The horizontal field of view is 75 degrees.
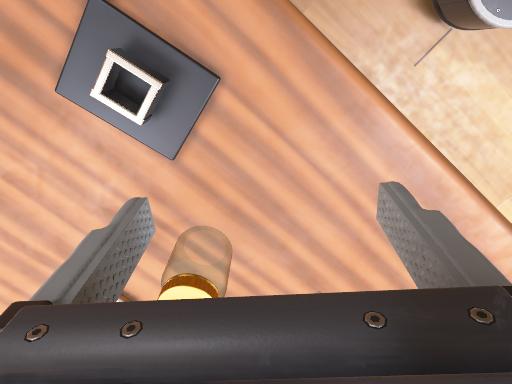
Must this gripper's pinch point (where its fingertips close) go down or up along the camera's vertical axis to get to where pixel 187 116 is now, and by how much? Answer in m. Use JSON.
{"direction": "up", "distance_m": 0.082}

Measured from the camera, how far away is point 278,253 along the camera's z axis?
1.321 ft

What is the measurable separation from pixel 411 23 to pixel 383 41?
9.0cm

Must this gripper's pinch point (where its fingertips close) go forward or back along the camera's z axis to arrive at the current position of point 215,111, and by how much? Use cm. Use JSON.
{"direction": "forward", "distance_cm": 16.8}

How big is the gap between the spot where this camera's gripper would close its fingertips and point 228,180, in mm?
203

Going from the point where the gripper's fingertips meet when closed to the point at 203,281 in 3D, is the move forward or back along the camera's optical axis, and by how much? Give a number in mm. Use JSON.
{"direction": "forward", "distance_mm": 148}

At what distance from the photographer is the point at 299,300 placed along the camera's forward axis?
0.241 feet

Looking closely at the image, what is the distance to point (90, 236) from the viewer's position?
0.429ft

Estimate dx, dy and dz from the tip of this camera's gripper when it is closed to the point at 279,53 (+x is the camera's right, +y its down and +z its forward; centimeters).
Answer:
(1.8, -13.6, 14.3)

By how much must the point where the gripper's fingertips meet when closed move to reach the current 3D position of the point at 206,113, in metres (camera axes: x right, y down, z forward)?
(-0.053, -0.086, 0.169)

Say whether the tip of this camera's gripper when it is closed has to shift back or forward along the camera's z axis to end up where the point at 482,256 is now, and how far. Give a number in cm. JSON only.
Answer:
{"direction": "back", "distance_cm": 6.2}

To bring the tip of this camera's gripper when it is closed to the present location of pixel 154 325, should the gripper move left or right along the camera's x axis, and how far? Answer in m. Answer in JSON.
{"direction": "left", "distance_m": 0.025}

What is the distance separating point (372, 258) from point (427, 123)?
0.90m

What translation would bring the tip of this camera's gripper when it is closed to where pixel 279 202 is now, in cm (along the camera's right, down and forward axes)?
(2.3, 0.4, 20.9)

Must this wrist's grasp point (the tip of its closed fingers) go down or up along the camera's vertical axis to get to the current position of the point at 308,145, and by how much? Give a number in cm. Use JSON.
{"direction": "up", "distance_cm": 5.6}

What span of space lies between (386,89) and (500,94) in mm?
369

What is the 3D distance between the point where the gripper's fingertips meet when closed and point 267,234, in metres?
0.23

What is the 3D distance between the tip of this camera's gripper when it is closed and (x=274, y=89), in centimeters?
19.1

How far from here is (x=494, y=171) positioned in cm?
119.2

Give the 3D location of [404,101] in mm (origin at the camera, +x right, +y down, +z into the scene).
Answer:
(490, -299, 1097)
